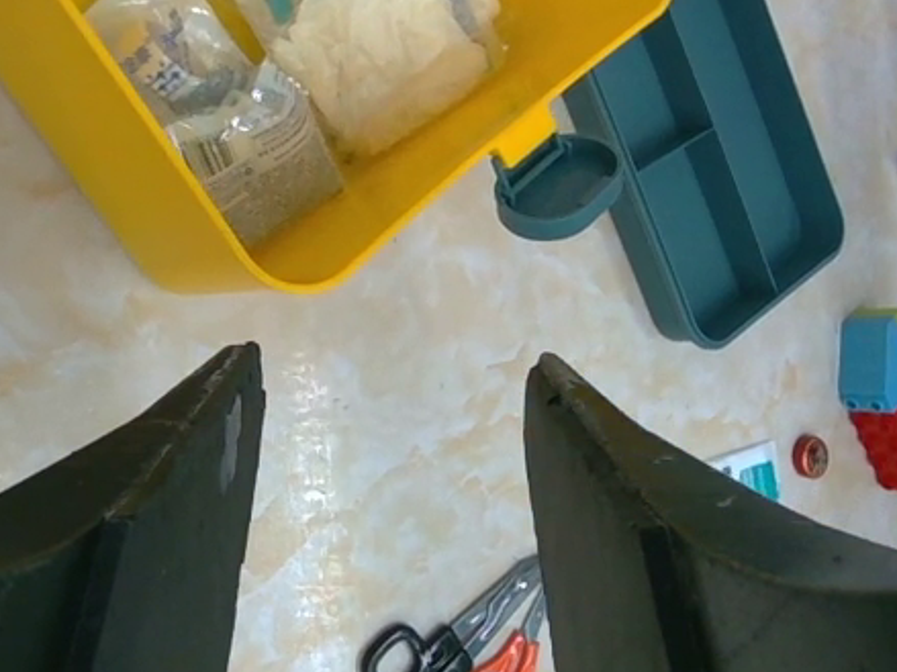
After rotating this photo by 360 degrees, is the kit near (121, 160) to the right or left of the glove packet near (374, 27)?
left

If I draw an arrow from the kit near (121, 160) to the gripper, does it point right or left?
right

